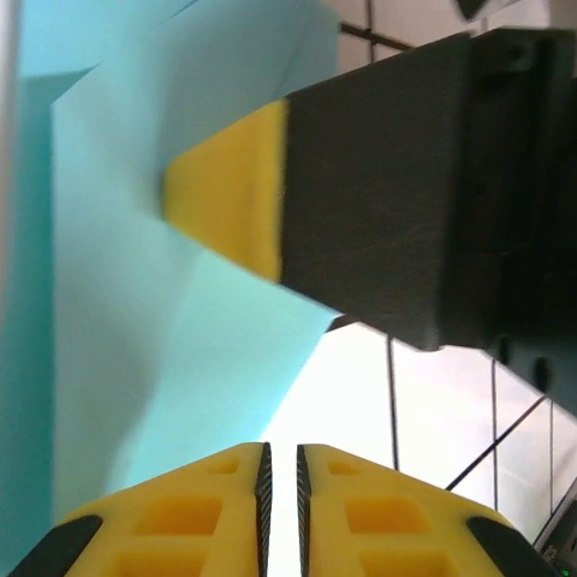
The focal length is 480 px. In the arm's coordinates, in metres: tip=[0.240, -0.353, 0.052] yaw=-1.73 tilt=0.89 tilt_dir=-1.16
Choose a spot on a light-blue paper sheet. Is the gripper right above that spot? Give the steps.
Light-blue paper sheet: at (148, 357)
Spot straight below the gripper: (171, 422)
Gap right in the picture: about -0.007 m
Gap up in the picture: about 0.017 m
Picture right, in the arm's axes = (cos(yaw), sin(yaw)) = (cos(-1.73), sin(-1.73)) = (-0.159, -0.987)
Picture up, in the arm's axes = (-sin(yaw), cos(yaw)) = (0.987, -0.159)
Move = gap right * picture right + gap up * picture up = -0.007 * (-0.159, -0.987) + 0.017 * (0.987, -0.159) = (0.018, 0.004) m
New position = tip + move = (0.240, -0.353) + (0.018, 0.004) = (0.258, -0.349) m
Length of the move = sqrt(0.018^2 + 0.004^2) = 0.018 m
Lined up (within 0.02 m)? 0.018 < 0.02, so yes
